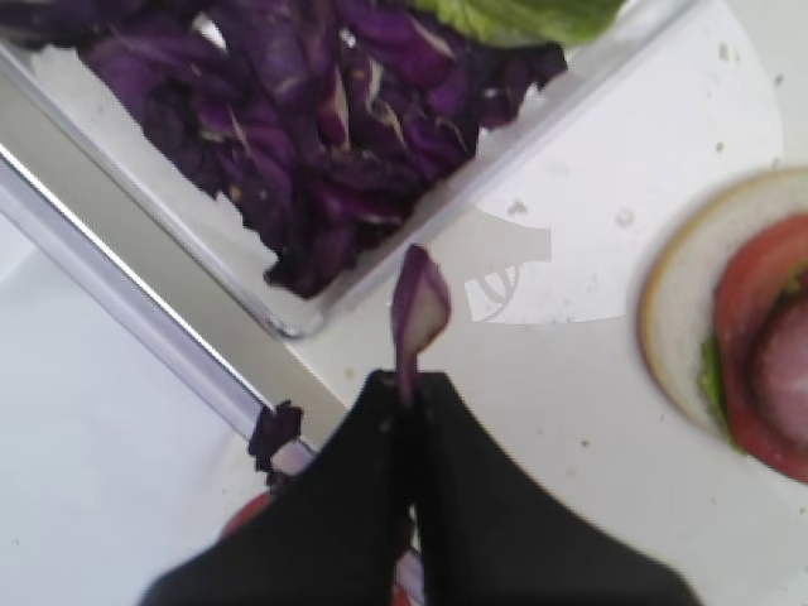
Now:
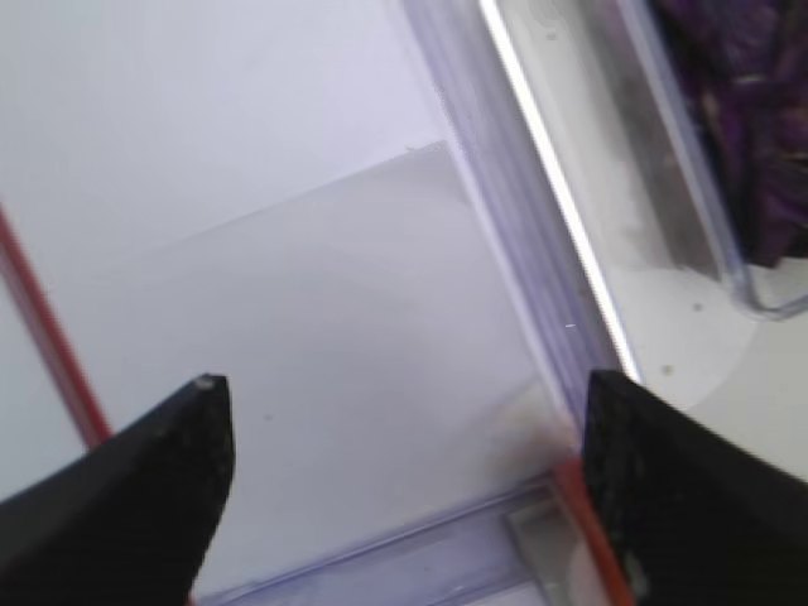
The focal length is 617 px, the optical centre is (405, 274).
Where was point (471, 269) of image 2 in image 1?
[117, 365]
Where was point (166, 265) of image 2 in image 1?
out of view
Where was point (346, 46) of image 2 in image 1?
out of view
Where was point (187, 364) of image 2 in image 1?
out of view
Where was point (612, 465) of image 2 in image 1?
on the gripper
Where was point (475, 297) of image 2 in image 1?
[134, 388]
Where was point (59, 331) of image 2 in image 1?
out of view
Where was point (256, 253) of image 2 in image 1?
out of view
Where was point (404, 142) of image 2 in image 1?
out of view
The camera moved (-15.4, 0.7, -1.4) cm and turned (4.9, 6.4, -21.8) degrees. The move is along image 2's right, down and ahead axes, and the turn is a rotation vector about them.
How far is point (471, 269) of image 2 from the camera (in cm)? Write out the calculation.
In image 1: (117, 365)
Lens distortion: small
Corrected for the turn = (117, 365) rotated by (-4.9, -6.4, 21.8) degrees = (2, 290)
Parallax in x = 2 - 471 = -469 px
Pixels from centre = 2 - 405 = -403 px
Depth = (focal length * move right - pixels from centre * move ahead) / parallax = (617 * (-15.4) - (-403) * (-1.4)) / (-469) = (-9501.8 - 564.2) / (-469) = -10066 / (-469) = 21.5 cm
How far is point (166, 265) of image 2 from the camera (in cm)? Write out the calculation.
In image 1: out of view, so can't triangulate
Estimated depth: about 21.3 cm
